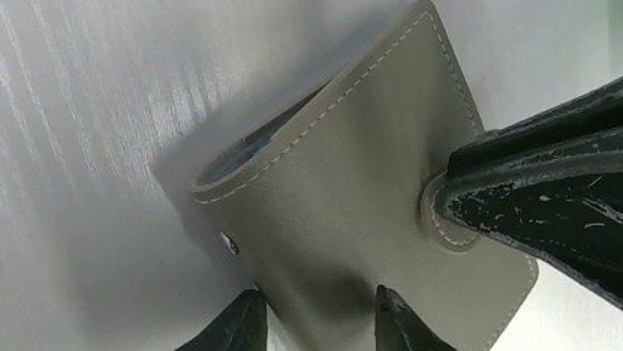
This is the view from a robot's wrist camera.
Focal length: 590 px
Looking through the camera, the card holder at [339, 183] is about 141 millimetres away.
Seen from the wrist camera, the card holder at [339, 183] is offset from the fingertips by 4 millimetres right.
